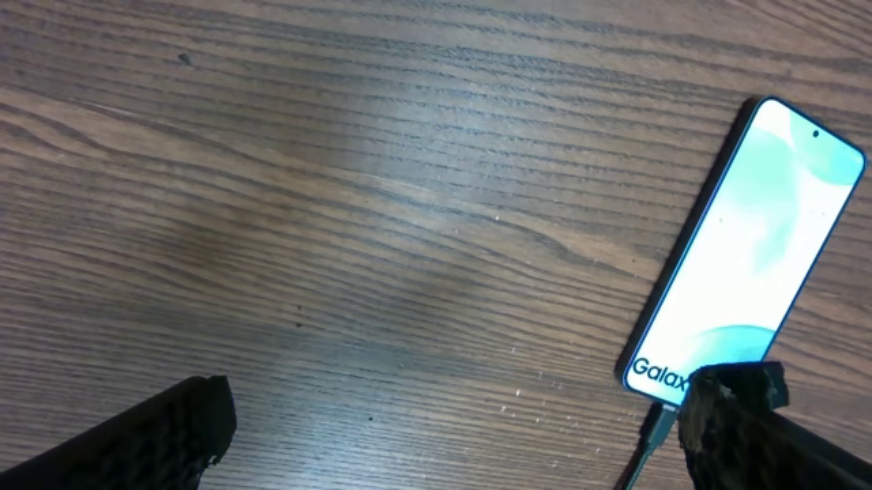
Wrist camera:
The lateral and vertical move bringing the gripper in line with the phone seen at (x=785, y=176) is 17.2cm right and 0.8cm up.
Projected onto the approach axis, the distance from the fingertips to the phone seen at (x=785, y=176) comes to 13.9cm.
